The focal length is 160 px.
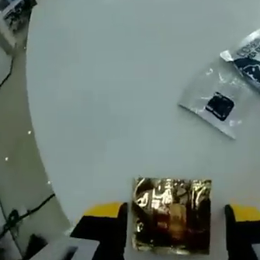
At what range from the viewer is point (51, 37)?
26.5 centimetres

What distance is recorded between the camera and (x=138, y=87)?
0.164 meters

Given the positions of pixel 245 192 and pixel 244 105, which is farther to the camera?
pixel 244 105

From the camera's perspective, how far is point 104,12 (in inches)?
9.65

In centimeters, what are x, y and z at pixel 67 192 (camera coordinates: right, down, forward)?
(-6.7, 6.0, 14.9)

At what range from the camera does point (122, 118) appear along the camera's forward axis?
0.515 feet

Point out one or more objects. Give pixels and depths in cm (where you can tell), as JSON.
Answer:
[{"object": "white round table", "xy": [116, 67], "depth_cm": 18.1}, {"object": "gold foil sachet", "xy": [171, 216], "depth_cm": 11.6}, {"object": "clear sachet", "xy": [214, 100]}]

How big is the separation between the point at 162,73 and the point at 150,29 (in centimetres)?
8.3

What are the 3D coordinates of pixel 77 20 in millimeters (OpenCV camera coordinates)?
(-121, -208, 262)

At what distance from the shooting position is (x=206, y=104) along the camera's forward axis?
0.453ft

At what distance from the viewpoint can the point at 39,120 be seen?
19.1 centimetres

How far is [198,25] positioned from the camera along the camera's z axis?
0.178m

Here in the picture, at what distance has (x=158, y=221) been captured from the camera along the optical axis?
0.384ft

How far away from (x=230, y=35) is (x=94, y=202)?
0.250m

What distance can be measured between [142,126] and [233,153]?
0.084 metres

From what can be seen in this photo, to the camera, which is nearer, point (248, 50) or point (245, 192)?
point (245, 192)
